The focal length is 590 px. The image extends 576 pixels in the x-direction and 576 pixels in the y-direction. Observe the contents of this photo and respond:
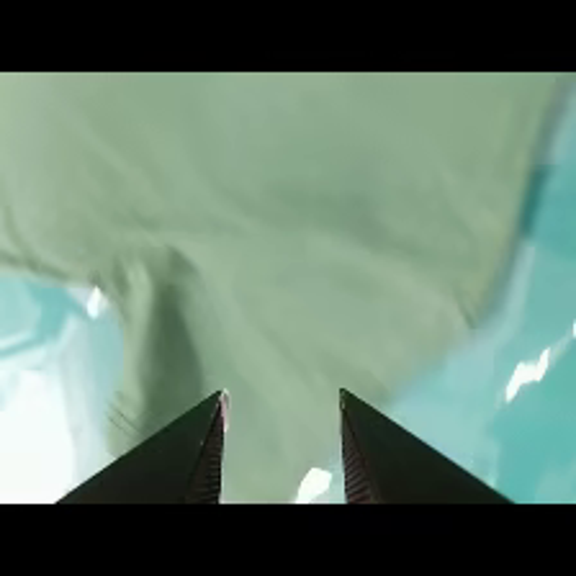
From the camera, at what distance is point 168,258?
1.126 ft

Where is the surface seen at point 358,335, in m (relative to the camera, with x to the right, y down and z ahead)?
(0.057, 0.008, 0.308)

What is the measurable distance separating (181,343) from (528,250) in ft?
0.660

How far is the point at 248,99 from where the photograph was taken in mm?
284

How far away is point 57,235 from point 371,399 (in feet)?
0.714

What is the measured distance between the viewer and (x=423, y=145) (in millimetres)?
257

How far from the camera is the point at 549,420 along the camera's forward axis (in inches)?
11.01

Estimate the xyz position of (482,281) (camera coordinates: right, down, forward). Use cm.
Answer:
(10.5, -1.7, 26.8)

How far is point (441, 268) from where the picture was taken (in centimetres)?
27.4

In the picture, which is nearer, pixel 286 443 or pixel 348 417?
pixel 348 417

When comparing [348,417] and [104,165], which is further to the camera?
[104,165]

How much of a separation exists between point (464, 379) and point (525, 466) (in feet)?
0.177

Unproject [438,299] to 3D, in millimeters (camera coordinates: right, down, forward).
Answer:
(90, -10, 281)

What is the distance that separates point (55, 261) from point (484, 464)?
28.3cm

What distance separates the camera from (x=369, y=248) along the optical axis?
0.286m

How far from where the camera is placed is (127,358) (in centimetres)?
39.1

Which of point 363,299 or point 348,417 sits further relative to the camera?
point 363,299

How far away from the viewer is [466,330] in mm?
281

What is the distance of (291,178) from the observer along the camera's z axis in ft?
0.952

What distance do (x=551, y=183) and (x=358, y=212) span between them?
0.082 metres

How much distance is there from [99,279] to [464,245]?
0.723 ft

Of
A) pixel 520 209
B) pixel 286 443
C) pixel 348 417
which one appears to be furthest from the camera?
pixel 286 443

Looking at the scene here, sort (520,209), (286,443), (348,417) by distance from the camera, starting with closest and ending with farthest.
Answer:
(348,417) → (520,209) → (286,443)
